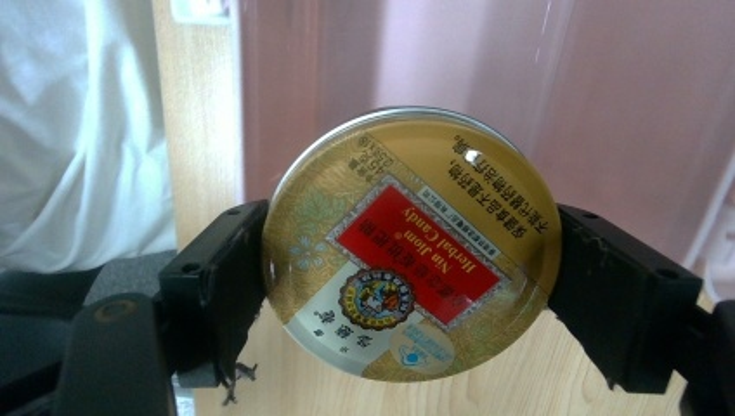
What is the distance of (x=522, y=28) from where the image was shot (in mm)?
217

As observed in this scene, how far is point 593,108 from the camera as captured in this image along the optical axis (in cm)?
23.4

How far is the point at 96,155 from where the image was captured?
10.48 inches

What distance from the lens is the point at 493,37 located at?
0.219 m

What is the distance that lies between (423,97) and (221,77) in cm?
12.6

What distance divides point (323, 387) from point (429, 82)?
0.271 meters

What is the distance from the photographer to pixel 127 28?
0.757 feet

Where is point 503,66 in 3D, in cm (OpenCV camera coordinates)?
(8.2, -8.4, 22.5)

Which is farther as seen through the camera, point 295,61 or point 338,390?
point 338,390

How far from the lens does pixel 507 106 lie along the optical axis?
23.4cm

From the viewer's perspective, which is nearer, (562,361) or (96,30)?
(96,30)

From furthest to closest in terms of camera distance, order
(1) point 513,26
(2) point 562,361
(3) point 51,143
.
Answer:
(2) point 562,361
(3) point 51,143
(1) point 513,26

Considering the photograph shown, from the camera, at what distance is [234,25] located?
21.9 centimetres

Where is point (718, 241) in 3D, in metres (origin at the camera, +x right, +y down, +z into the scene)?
(0.253, 0.025, 0.269)

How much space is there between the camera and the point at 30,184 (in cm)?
27.0

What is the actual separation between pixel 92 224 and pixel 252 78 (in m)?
0.182

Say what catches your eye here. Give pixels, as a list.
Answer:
- round gold candy tin [413, 243]

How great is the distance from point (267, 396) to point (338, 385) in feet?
0.220
